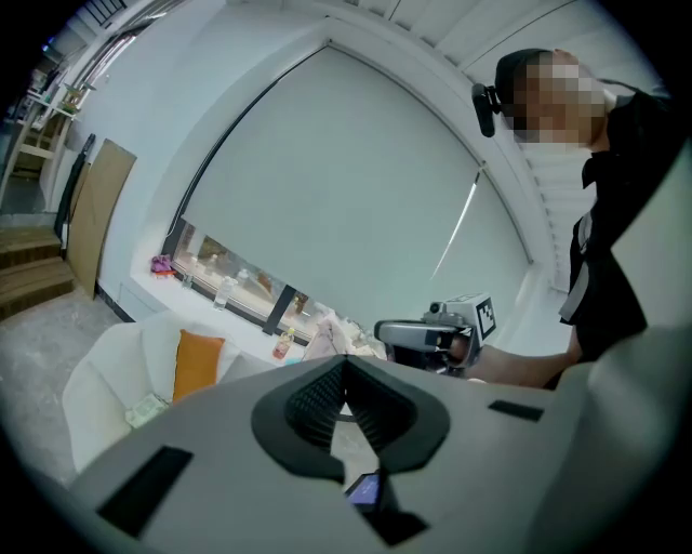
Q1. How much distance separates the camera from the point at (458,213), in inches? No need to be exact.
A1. Its depth is about 44 inches.

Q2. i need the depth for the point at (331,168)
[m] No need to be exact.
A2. The depth is 0.89 meters.

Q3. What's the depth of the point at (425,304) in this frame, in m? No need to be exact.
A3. 1.17 meters.

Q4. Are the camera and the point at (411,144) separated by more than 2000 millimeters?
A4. no

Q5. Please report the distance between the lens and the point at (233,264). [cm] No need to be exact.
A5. Maybe 111 centimeters.

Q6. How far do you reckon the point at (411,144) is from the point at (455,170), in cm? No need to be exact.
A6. Roughly 44 centimeters in a straight line.

